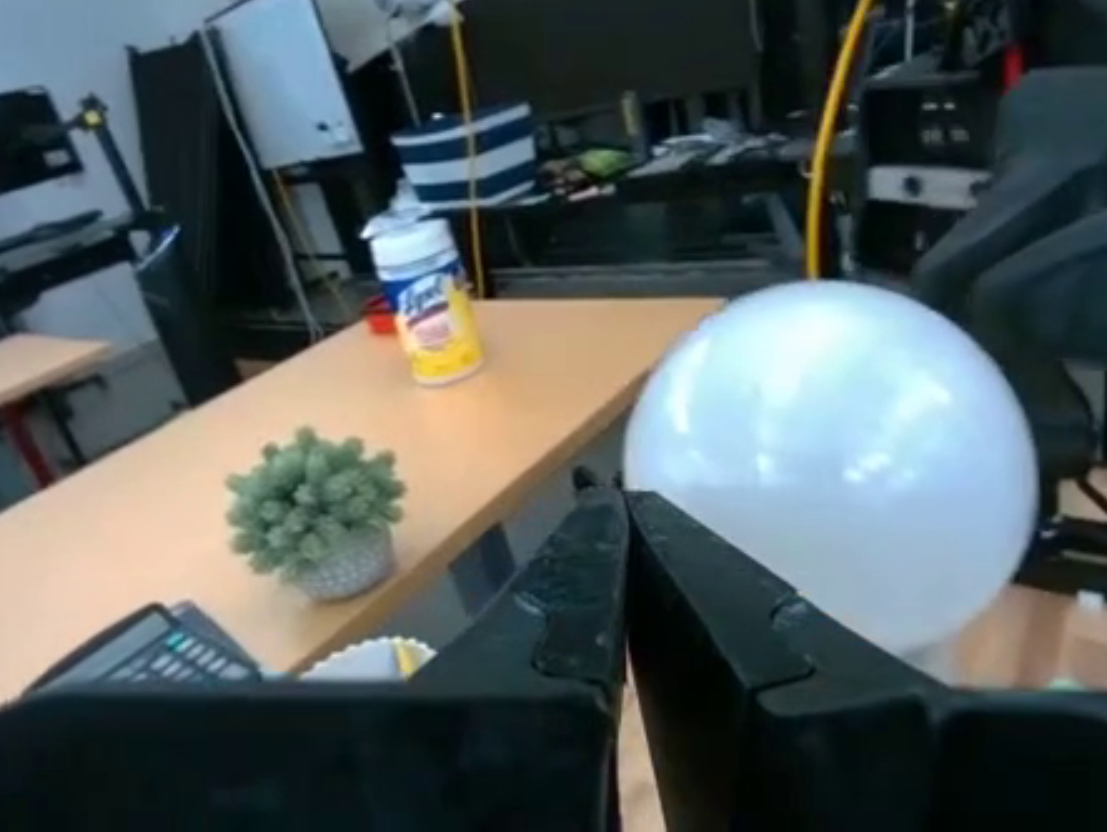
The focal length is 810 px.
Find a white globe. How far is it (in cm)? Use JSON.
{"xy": [832, 429], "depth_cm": 10.8}
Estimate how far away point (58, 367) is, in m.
2.073
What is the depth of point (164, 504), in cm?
100.1
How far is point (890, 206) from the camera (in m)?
0.221
